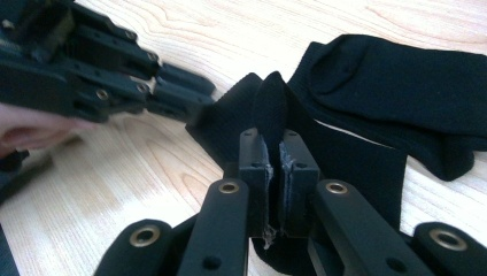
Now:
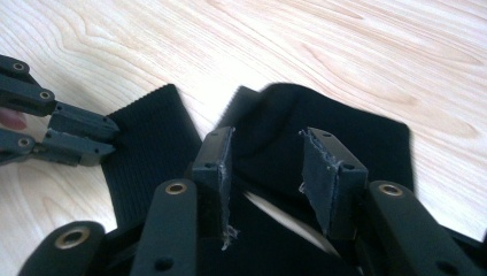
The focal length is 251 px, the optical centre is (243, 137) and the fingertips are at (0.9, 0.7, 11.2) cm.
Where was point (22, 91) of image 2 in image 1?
[134, 52]
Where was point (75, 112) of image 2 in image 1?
[175, 70]
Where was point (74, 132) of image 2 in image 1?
[179, 84]
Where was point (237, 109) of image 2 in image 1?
[311, 59]
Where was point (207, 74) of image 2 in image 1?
[277, 38]
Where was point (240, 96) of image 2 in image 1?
[312, 49]
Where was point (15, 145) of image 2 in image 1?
[134, 89]
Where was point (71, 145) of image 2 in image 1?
[179, 94]
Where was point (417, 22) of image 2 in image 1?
out of view
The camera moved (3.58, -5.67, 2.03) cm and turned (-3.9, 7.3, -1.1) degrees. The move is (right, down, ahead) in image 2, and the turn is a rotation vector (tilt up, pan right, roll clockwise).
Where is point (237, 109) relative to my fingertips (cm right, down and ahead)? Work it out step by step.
Match in image 1: (311, 59)
Lens distortion: small
Corrected for the turn = (311, 59) rotated by (3.9, -7.3, 1.1) degrees = (280, 43)
Parallax in y = 43 − 109 = -66 px
Pixels from centre = 43 − 137 = -94 px
Depth = (focal length × move down − pixels from centre × move ahead) / parallax = (251 × (-5.67) − (-94) × 2.03) / (-66) = (-1423.17 − (-190.82)) / (-66) = -1232.35 / (-66) = 18.7 cm
Right of the camera = (x − centre x) × depth / focal length = (237 − 243) × 18.7 / 251 = -0.4 cm
Down from the camera = (y − centre y) × depth / focal length = (109 − 137) × 18.7 / 251 = -2.1 cm
Offset = (right, down, depth) − fingertips = (-0.4, -2.1, 18.7) − (0.9, 0.7, 11.2) = (-1.3, -2.8, 7.5) cm
Between the fingers? no
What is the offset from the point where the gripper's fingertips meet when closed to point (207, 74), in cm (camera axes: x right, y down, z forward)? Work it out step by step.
Match in image 1: (277, 38)
Lens distortion: small
Corrected for the turn = (277, 38) rotated by (3.9, -7.3, 1.1) degrees = (247, 19)
Parallax in y = 19 − 74 = -55 px
Pixels from centre = 19 − 137 = -118 px
Depth = (focal length × move down − pixels from centre × move ahead) / parallax = (251 × (-5.67) − (-118) × 2.03) / (-55) = (-1423.17 − (-239.54)) / (-55) = -1183.63 / (-55) = 21.5 cm
Right of the camera = (x − centre x) × depth / focal length = (207 − 243) × 21.5 / 251 = -3.1 cm
Down from the camera = (y − centre y) × depth / focal length = (74 − 137) × 21.5 / 251 = -5.4 cm
Offset = (right, down, depth) − fingertips = (-3.1, -5.4, 21.5) − (0.9, 0.7, 11.2) = (-4.0, -6.1, 10.3) cm
Between the fingers? no
